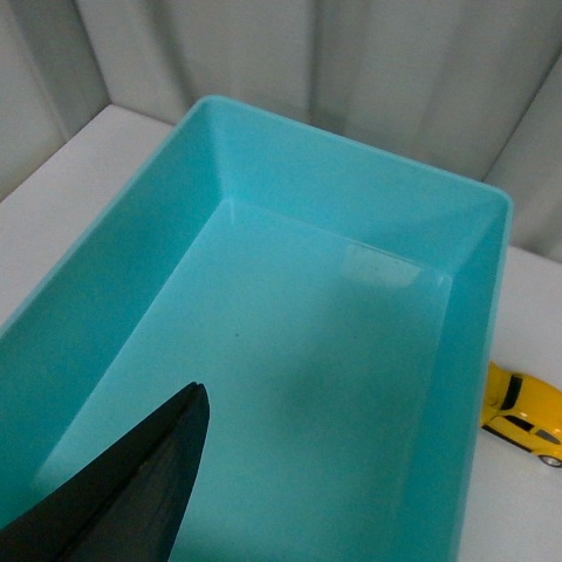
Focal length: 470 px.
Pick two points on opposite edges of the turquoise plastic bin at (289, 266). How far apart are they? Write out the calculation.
Actual size ≈ 24.6 cm
Edges: (16, 313), (487, 352)
Size in pixels = √((487 − 16)² + (352 − 313)²) = 473 px
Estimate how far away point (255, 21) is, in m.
0.33
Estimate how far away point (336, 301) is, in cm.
39.1
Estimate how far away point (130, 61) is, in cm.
40.9
